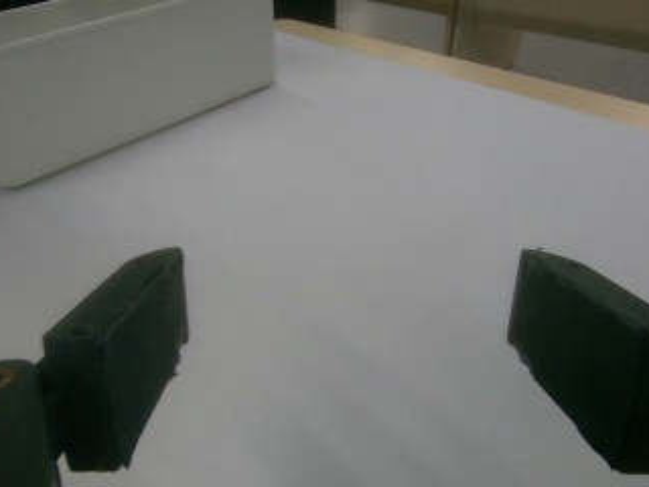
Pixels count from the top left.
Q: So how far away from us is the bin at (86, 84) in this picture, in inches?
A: 12.1
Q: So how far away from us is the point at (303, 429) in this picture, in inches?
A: 7.0
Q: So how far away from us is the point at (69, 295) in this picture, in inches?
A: 9.3
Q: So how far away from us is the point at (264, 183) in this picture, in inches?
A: 12.1
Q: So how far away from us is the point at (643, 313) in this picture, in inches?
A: 2.9
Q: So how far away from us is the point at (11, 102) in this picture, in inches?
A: 11.1
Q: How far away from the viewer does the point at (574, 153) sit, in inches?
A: 12.6
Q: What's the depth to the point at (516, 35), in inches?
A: 79.0
